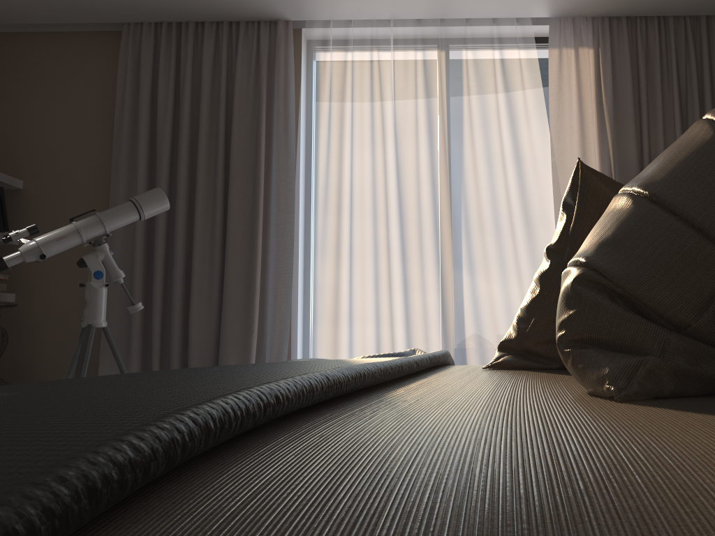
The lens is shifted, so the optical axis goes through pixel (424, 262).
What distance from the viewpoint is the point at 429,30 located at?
3558 mm

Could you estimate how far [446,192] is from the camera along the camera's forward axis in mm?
3429

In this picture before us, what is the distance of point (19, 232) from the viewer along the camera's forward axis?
2641mm

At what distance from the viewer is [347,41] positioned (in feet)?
11.8

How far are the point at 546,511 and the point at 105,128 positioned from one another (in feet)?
12.9

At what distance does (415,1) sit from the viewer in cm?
336

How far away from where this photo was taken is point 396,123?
3.48m

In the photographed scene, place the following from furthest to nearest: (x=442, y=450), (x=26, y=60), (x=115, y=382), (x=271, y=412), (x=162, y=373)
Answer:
(x=26, y=60), (x=162, y=373), (x=115, y=382), (x=271, y=412), (x=442, y=450)

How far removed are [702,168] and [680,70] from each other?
319 cm

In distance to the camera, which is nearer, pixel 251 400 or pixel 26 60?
pixel 251 400

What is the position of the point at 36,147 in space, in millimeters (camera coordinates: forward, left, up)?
(3571, 2258, 665)

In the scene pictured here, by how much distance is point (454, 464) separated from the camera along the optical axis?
1.15 feet

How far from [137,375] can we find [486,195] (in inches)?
108

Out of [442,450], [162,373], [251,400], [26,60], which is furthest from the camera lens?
[26,60]

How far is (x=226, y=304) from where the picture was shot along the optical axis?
3224mm

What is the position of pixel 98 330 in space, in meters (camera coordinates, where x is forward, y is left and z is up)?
(3.45, 1.83, -0.38)

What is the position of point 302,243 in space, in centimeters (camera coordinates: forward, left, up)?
(343, 68, 10)

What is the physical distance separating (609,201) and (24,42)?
3.92 metres

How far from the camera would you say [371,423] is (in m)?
0.48

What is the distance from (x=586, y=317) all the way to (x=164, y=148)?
10.6 ft

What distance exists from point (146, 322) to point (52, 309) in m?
0.60

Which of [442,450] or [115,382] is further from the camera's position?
[115,382]

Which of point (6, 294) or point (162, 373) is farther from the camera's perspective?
point (6, 294)
